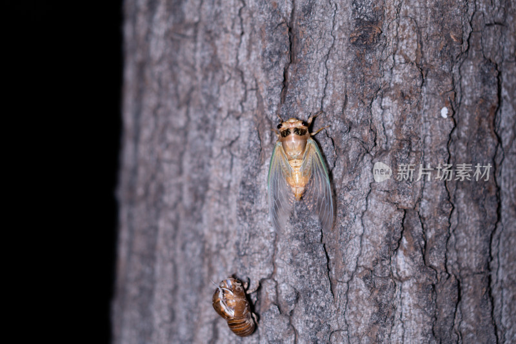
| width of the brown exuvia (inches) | 0.5 |
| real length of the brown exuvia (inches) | 1.0 |
